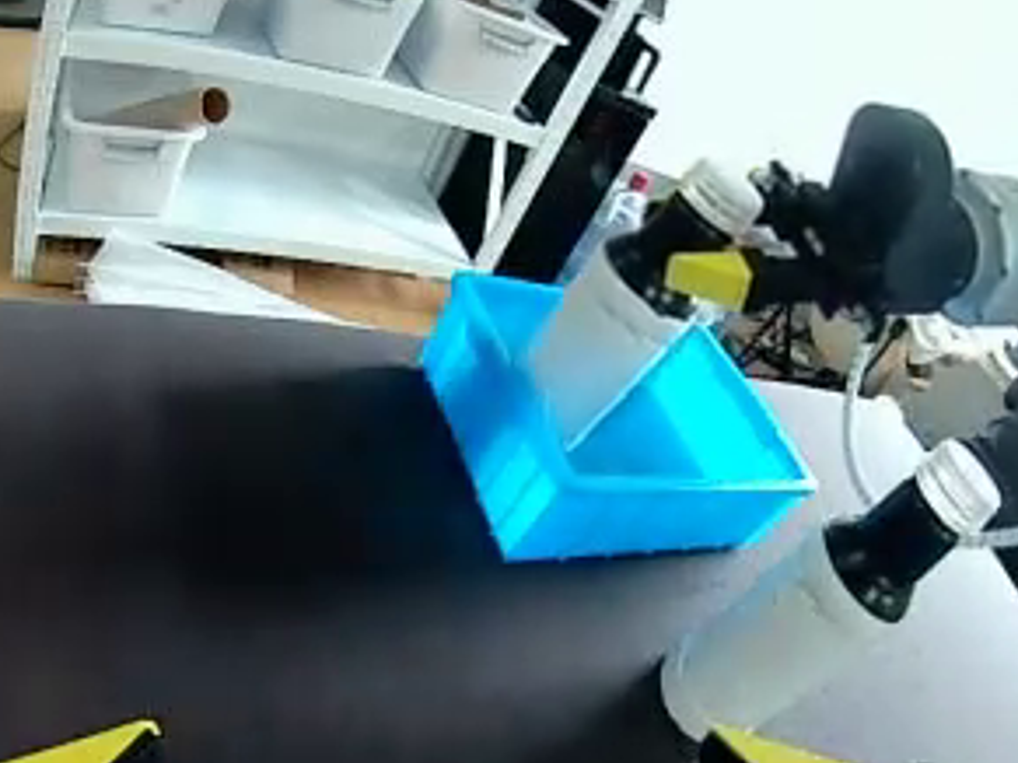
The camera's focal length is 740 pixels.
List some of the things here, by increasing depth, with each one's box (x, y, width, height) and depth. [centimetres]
1. blue plastic bin: [423, 273, 392, 287], 53.0 cm
2. white metal shelf: [63, 4, 479, 143], 121.8 cm
3. brown cardboard tube: [98, 88, 133, 42], 132.5 cm
4. white plastic bin: [45, 102, 161, 115], 132.6 cm
5. white metal shelf: [42, 133, 427, 143], 164.2 cm

